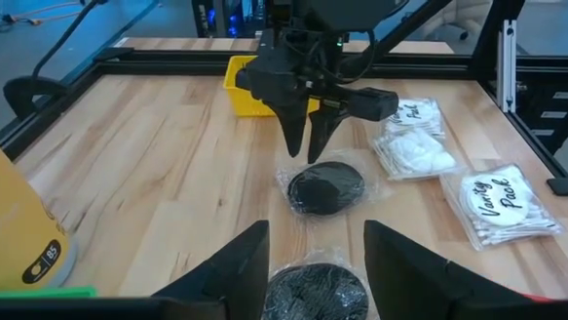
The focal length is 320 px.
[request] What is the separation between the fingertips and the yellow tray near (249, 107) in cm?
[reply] 40.7cm
